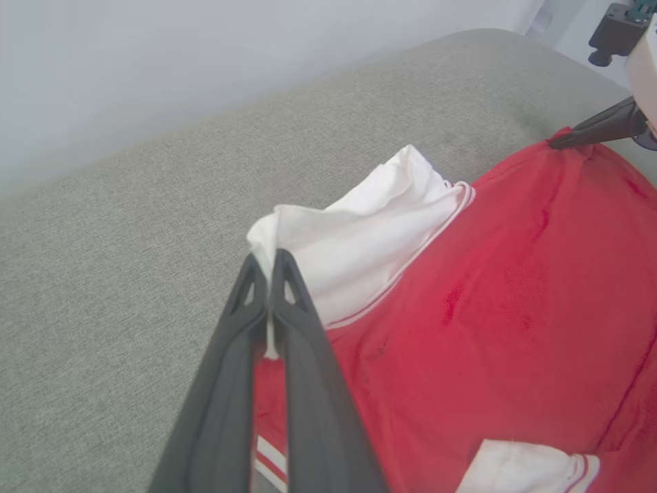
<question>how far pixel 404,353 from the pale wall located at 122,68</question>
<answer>roughly 473 millimeters</answer>
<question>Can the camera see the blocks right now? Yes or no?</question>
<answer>no</answer>
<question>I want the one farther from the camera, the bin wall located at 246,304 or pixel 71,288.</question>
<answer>I can't see the bin wall here.</answer>
